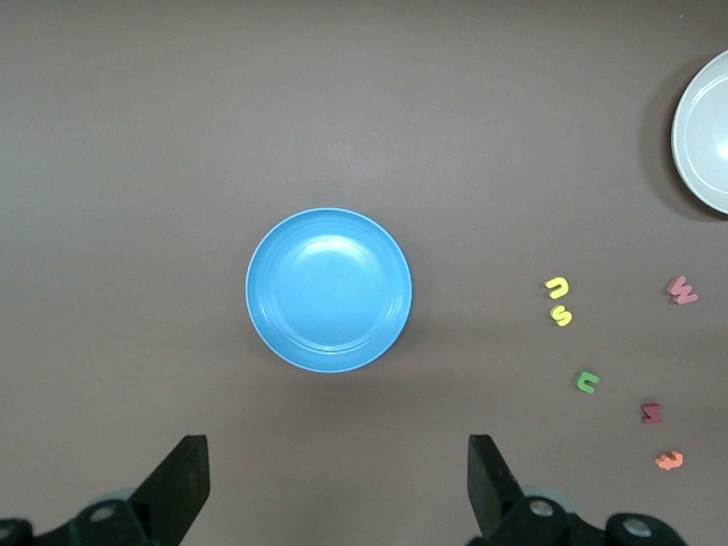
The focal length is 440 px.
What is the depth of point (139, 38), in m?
0.520
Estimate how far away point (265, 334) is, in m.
0.532
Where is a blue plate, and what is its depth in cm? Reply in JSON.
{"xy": [330, 281], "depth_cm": 54.2}
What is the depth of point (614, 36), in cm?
51.2
